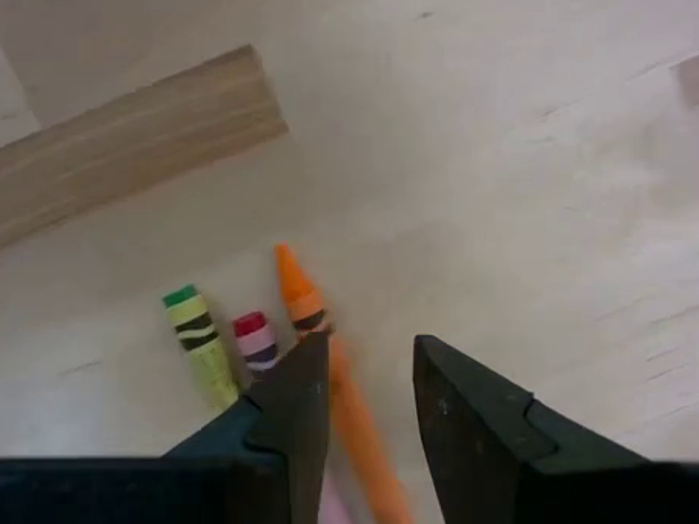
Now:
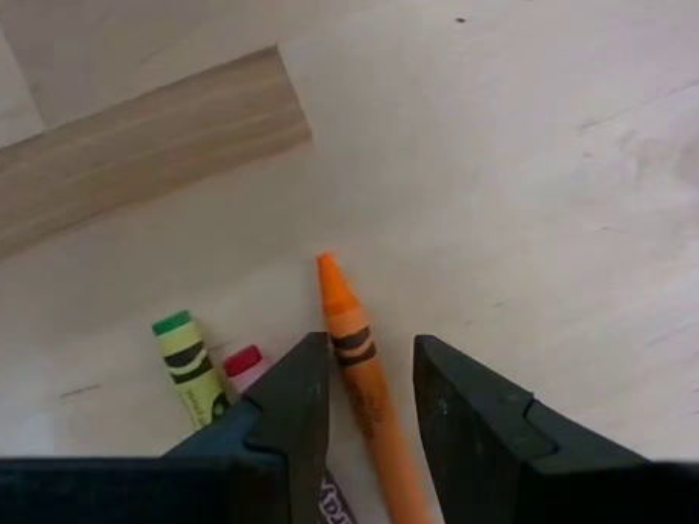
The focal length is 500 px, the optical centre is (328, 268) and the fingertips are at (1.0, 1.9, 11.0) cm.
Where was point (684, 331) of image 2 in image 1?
[639, 303]
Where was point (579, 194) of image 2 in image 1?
[539, 178]
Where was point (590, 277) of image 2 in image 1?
[549, 255]
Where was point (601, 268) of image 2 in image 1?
[560, 246]
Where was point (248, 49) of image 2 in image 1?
[225, 49]
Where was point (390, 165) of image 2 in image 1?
[362, 154]
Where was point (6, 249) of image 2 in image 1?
[12, 239]
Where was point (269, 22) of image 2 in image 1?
[246, 21]
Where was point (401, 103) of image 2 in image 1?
[371, 95]
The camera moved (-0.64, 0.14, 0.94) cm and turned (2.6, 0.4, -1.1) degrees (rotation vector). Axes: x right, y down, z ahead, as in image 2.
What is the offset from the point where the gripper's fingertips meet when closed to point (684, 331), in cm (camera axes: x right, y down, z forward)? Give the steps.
In image 1: (639, 303)
Lens distortion: small
Without the rotation = (639, 303) rotated by (-2.6, -0.4, 1.1) degrees = (635, 332)
Parallax in x = 635 - 684 = -49 px
Pixels from centre = 635 - 328 = 307 px
Depth = (focal length * move right - pixels from centre * move ahead) / parallax = (500 * (-0.64) - 307 * 0.94) / (-49) = (-320 - 288.58) / (-49) = -608.58 / (-49) = 12.4 cm
Right of the camera ≈ 9.0 cm
Down from the camera ≈ 1.6 cm
Offset = (right, down, depth) - fingertips = (9.0, 1.6, 12.4) - (1.0, 1.9, 11.0) = (8.0, -0.3, 1.4) cm
Would the fingertips close on that exact spot? no
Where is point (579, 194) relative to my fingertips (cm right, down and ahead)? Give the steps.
In image 1: (539, 178)
Lens distortion: small
Without the rotation = (539, 178) rotated by (-2.6, -0.4, 1.1) degrees = (535, 205)
Parallax in x = 535 - 579 = -44 px
Pixels from centre = 535 - 328 = 207 px
Depth = (focal length * move right - pixels from centre * move ahead) / parallax = (500 * (-0.64) - 207 * 0.94) / (-44) = (-320 - 194.58) / (-44) = -514.58 / (-44) = 11.7 cm
Right of the camera = (x - centre x) * depth / focal length = (579 - 328) * 11.7 / 500 = 5.9 cm
Down from the camera = (y - centre y) * depth / focal length = (194 - 268) * 11.7 / 500 = -1.7 cm
Offset = (right, down, depth) - fingertips = (5.9, -1.7, 11.7) - (1.0, 1.9, 11.0) = (4.9, -3.6, 0.7) cm
Would the fingertips close on that exact spot? no
